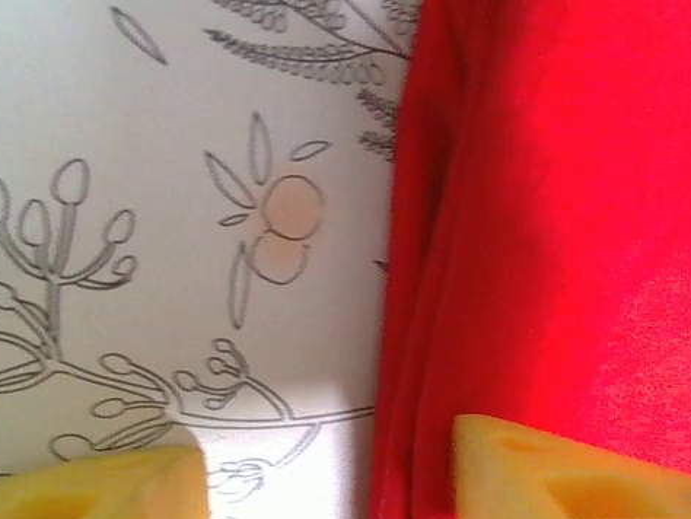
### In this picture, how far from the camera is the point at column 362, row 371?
Maybe 9.7 cm.

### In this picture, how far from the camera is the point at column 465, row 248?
Maybe 9.0 cm.

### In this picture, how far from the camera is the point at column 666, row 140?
Maybe 10.0 cm.

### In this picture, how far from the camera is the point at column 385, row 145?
Maybe 8.9 cm.

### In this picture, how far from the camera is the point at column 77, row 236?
Maybe 6.9 cm.

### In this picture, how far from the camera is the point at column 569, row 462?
Maybe 7.6 cm.

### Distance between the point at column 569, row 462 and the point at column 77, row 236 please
6.9 cm

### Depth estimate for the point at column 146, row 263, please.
Depth: 7.4 cm.

